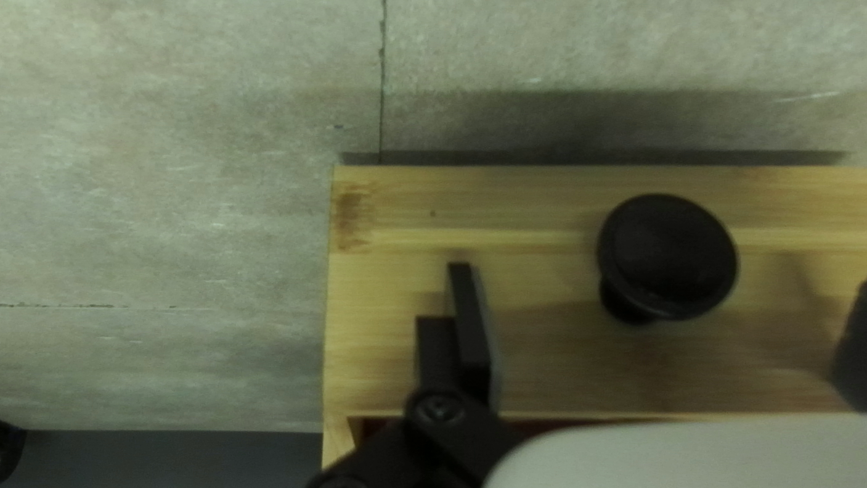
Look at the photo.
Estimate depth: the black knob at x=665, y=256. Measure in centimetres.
15.8 centimetres
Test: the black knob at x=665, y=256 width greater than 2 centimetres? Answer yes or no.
yes
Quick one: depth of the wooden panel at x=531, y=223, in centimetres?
17.4 centimetres
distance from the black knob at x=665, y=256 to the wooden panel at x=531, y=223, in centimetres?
3.4 centimetres
